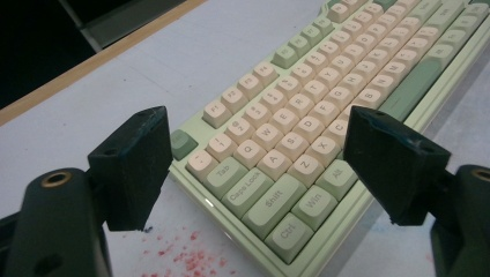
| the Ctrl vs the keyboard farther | keyboard |
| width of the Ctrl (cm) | 2.1 |
